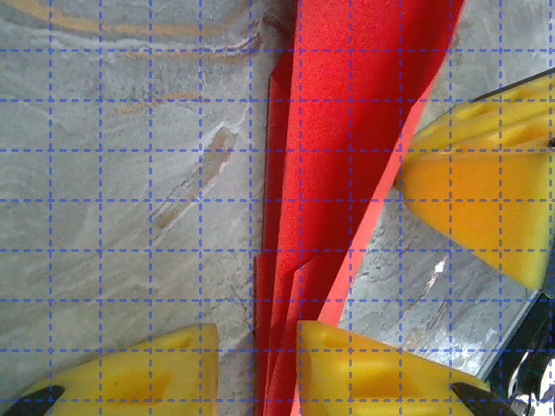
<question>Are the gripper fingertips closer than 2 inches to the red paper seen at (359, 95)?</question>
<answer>no</answer>
